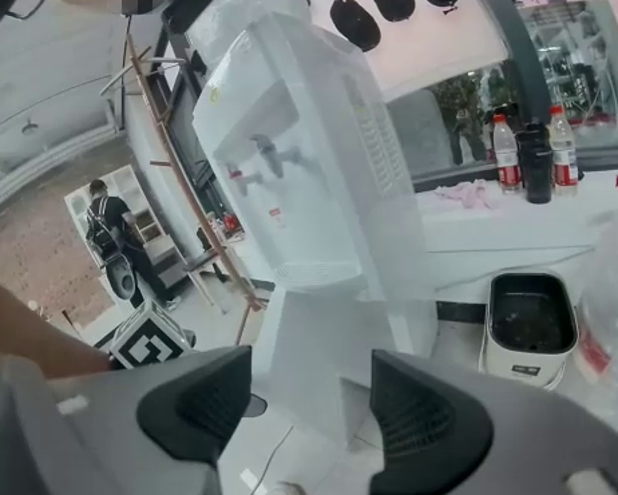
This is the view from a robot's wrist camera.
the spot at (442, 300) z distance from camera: 23.2 inches
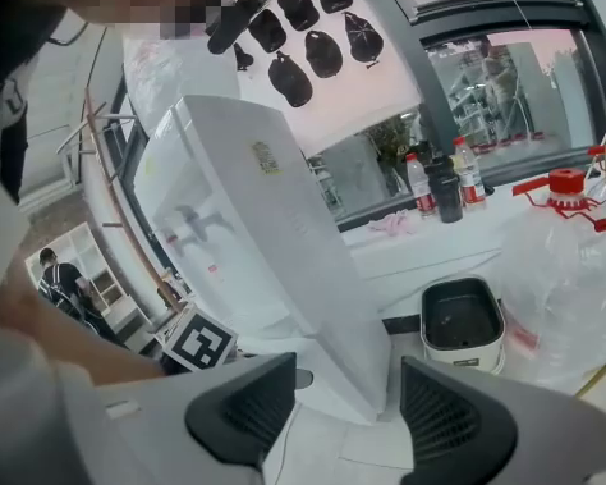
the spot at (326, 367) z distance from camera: 13.1 inches
